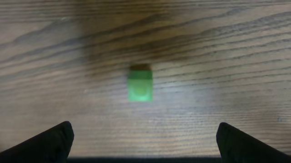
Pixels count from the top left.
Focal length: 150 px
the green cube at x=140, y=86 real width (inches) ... 1.0
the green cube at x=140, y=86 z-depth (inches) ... 6.0
